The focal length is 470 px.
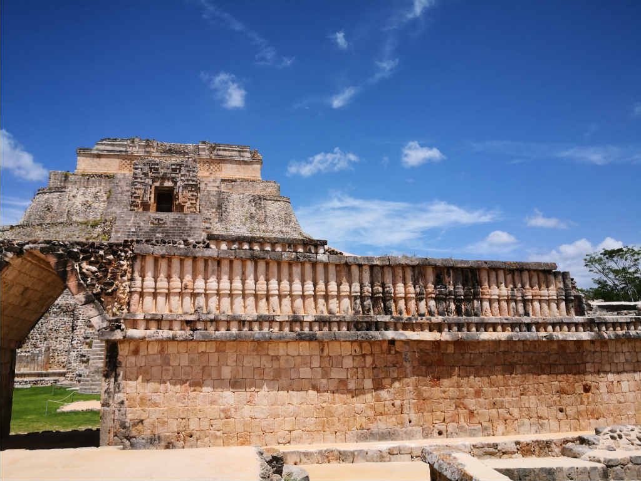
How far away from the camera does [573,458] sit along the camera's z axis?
24.4 ft

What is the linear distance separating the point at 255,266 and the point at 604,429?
6687 millimetres

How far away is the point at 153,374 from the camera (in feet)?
23.2

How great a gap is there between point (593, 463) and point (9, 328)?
9881 millimetres

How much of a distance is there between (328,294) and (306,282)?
1.39 ft

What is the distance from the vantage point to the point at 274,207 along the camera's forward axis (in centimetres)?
2965

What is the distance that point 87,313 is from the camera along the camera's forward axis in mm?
7040

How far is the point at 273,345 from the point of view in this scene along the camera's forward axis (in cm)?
758

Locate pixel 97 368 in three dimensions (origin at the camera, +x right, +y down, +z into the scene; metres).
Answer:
(-8.97, 5.14, 19.02)

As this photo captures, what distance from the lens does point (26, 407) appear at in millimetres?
14321

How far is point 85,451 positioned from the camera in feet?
21.3

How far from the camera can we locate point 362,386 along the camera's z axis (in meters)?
7.79

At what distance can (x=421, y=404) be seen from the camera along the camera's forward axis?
26.2 ft

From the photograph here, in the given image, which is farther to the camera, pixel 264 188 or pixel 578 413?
pixel 264 188

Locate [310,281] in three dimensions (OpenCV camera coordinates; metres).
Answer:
(-0.17, 0.70, 7.98)

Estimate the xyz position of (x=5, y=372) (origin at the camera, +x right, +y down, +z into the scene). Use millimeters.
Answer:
(-5937, 2496, 8933)

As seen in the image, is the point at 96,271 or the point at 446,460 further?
the point at 96,271

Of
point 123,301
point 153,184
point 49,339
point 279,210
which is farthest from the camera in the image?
point 279,210

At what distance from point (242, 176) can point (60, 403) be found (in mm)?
20310

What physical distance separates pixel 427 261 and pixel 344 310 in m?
1.83

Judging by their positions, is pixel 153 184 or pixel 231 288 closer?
pixel 231 288

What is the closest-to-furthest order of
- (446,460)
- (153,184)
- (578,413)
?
(446,460) → (578,413) → (153,184)

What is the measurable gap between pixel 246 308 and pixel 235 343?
58 cm
